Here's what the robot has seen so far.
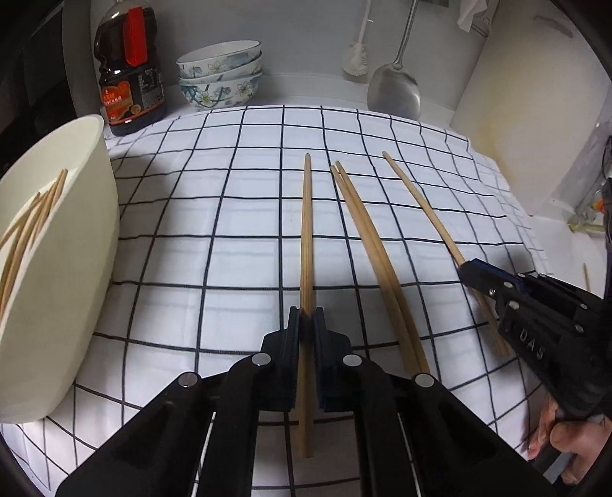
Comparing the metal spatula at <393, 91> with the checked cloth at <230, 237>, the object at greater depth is the metal spatula.
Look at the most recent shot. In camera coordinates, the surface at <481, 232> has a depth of 19.4 centimeters.
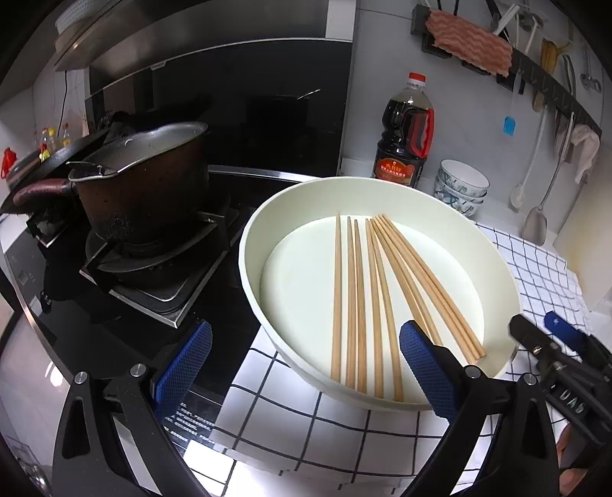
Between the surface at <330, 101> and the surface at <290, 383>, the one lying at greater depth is the surface at <330, 101>.
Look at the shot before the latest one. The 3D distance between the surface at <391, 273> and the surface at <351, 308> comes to 3.9 centimeters.
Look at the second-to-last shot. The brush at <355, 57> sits 27.5 centimeters from the camera.
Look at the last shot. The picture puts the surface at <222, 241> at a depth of 27.6 centimeters.
